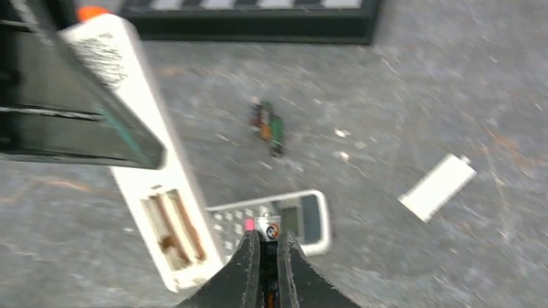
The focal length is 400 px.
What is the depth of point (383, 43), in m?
0.404
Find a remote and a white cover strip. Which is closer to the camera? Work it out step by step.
Remote: at (149, 117), depth ≈ 20.0 cm
White cover strip: at (436, 187), depth ≈ 32.5 cm
Compare the depths: 20.0 < 32.5
Answer: remote
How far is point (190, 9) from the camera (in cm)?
45.0
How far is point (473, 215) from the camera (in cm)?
30.9
